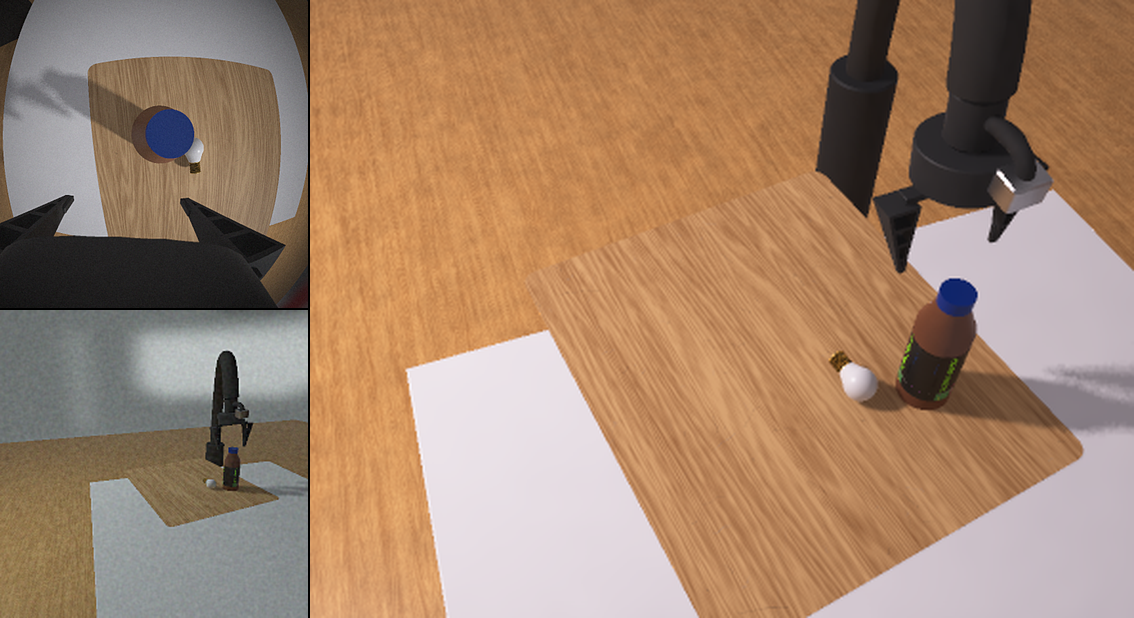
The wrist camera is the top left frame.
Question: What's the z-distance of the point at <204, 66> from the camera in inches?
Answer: Depth: 8.7 inches.

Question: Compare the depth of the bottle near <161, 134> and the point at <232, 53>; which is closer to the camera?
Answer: Going with the bottle near <161, 134>.

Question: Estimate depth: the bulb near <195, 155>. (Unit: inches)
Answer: Somewhere near 8.1 inches.

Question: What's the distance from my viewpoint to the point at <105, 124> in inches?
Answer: The point at <105, 124> sits about 8.5 inches away.

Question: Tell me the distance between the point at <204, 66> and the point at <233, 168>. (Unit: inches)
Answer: Around 7.0 inches, point to point.

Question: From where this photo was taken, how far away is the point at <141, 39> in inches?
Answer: About 8.1 inches.

